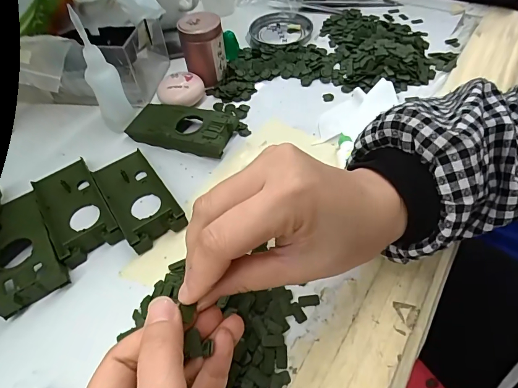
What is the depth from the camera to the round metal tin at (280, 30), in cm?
46.2
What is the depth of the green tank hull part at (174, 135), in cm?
34.5
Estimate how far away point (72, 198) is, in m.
0.289
